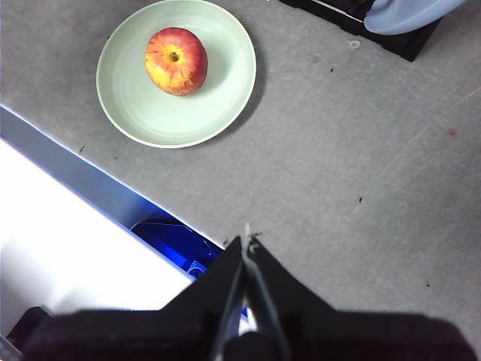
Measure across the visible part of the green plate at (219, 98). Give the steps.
Real span ~ 19.6 cm
Edge pixels: (96, 74), (255, 74)
Span in the image = 255 - 96 = 159 px
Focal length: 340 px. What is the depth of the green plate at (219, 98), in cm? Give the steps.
Depth = focal length * real span / span in the image = 340 * 19.6 / 159 = 41.9 cm
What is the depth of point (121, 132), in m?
0.430
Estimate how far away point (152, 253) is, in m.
0.393
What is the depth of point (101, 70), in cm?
42.2
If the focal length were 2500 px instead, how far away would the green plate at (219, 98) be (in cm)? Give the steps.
Depth = focal length * real span / span in the image = 2500 * 19.6 / 159 = 308.2 cm
